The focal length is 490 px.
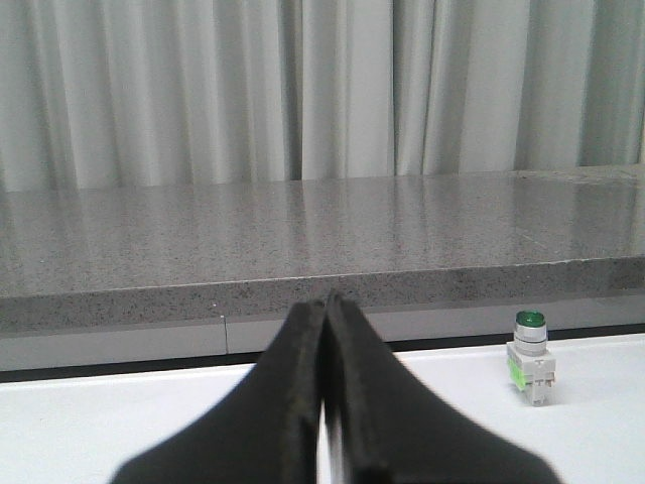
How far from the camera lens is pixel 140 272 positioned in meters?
0.547

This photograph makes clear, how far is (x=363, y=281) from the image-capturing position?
522 mm

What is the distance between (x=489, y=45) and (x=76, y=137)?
925mm

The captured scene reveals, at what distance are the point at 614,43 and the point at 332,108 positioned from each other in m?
0.663

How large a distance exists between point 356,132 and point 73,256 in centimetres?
68.0

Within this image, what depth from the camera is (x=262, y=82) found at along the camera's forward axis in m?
1.085

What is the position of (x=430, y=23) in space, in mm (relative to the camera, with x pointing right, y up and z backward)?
(233, 424, -1077)

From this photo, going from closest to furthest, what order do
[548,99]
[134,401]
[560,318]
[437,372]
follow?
[134,401] < [437,372] < [560,318] < [548,99]

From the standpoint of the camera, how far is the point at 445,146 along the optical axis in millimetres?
1168

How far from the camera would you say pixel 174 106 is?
1.090 m

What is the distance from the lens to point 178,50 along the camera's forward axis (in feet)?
3.476

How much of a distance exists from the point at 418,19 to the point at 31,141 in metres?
0.863

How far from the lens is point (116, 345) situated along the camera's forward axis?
0.523 metres

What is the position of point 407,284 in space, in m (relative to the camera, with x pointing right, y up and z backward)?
(0.090, -0.070, -0.527)

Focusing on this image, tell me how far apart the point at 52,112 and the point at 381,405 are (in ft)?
3.882

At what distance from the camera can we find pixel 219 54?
1037mm

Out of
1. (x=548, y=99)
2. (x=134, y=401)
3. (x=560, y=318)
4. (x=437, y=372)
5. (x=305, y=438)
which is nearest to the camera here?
(x=305, y=438)

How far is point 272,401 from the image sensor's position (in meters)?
0.075

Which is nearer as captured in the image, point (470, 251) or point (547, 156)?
point (470, 251)

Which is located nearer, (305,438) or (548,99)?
(305,438)

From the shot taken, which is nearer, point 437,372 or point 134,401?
point 134,401

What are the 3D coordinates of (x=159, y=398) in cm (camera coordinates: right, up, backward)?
(-15.7, -17.2, -47.9)

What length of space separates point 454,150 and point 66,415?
3.220 feet
